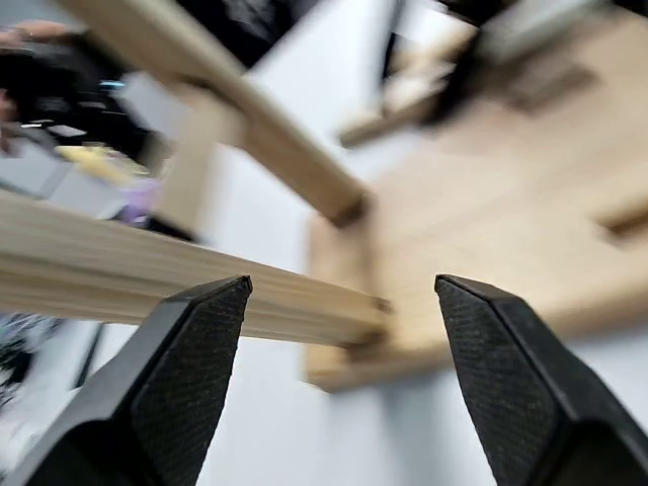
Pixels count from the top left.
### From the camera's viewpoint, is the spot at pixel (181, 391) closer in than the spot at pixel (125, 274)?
yes

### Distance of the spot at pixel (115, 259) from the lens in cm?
9.5 cm

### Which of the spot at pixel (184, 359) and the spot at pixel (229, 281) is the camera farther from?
the spot at pixel (229, 281)

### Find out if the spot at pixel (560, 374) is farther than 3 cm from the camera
yes

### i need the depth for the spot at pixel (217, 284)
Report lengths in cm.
8.7 cm

